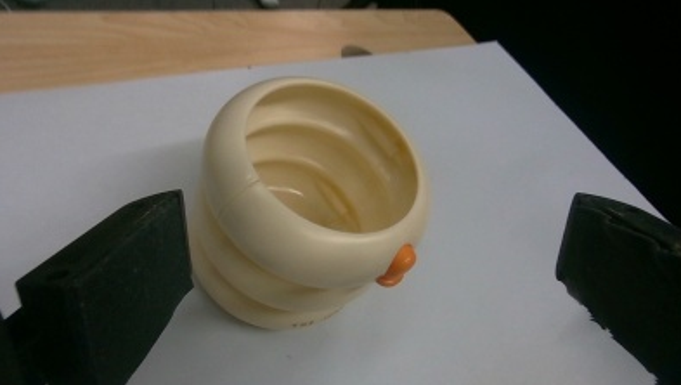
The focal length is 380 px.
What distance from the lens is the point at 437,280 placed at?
10.71 inches

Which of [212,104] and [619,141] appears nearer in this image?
[212,104]

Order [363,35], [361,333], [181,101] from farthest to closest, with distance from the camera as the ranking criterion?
[363,35], [181,101], [361,333]

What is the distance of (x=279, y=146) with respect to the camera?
0.200m

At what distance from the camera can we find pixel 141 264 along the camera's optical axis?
7.1cm

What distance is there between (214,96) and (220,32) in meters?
0.109

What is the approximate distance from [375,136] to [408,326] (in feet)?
0.420

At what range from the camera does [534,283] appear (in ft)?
1.016

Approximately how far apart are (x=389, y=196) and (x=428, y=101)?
0.777 feet

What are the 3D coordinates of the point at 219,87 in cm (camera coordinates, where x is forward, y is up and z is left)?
(28.9, 8.1, 9.4)

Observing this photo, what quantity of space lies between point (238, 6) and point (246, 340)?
1.522 m

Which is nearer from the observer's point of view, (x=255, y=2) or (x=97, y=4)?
(x=97, y=4)

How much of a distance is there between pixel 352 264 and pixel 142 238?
84mm

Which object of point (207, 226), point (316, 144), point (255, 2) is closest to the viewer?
point (207, 226)

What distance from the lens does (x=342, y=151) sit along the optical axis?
0.204m

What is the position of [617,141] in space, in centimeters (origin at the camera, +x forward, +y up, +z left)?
(91.3, 12.5, -67.5)

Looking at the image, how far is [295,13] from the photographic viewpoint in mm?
420

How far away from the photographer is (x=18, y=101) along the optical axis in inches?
8.70

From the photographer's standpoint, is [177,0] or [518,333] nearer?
[518,333]

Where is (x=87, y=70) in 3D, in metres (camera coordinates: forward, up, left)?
(0.276, 0.091, 0.188)

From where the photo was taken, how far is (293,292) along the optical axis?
15.9 cm

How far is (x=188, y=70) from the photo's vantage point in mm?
314

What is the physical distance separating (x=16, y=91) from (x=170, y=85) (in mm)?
95
